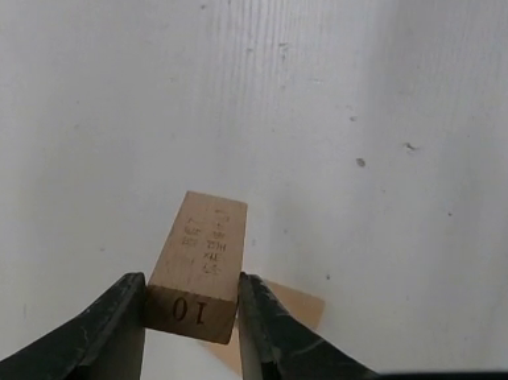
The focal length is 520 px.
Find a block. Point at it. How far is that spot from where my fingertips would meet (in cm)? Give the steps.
Where the fingertips would meet: at (189, 285), depth ≈ 14.9 cm
Block: at (193, 288), depth ≈ 13.6 cm
Forward = object depth − fingertip depth = 13.6 − 14.9 = -1.3 cm
Right of the fingertips ≈ 0.2 cm
Down from the fingertips ≈ -0.1 cm
Total distance = √(forward² + right² + down²) = √((-1.3)² + 0.2² + (-0.1)²) = 1.3 cm
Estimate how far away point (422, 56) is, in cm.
26.9
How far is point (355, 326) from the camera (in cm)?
31.0
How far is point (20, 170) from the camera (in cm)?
34.5
